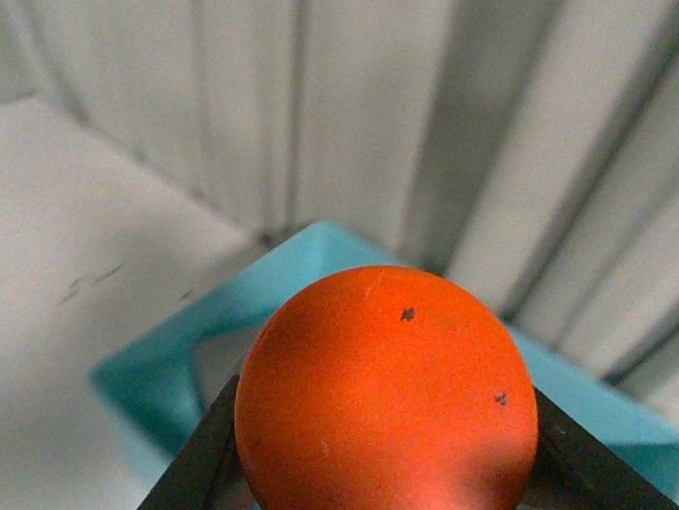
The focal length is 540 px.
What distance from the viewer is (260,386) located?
0.260ft

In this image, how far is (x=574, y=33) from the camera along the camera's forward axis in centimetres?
29.0

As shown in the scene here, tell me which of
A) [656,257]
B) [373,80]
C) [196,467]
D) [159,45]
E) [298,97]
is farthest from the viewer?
[159,45]

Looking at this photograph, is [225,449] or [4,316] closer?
[225,449]

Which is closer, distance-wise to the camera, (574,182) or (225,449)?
(225,449)

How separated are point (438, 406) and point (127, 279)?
481 millimetres

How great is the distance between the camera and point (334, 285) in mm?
87

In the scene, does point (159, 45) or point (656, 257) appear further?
point (159, 45)

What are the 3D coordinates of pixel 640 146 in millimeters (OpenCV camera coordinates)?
(172, -62, 317)

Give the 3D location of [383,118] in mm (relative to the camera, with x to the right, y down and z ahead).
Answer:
(32, -103, 408)

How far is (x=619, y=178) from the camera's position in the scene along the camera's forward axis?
1.096ft

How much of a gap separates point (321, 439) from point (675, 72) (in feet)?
1.008

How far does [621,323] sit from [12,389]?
455 mm

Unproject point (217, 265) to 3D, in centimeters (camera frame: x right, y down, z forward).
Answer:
(-12.3, 1.0, 53.4)

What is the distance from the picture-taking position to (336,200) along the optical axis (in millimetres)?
480

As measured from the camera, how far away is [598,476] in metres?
0.072

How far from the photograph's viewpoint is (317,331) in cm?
8.1

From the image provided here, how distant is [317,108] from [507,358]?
38.3cm

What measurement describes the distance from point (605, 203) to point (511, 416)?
12.14 inches

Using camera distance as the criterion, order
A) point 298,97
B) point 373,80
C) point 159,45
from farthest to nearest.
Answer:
point 159,45 → point 298,97 → point 373,80

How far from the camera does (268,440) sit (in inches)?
2.95

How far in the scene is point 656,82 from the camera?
303 millimetres
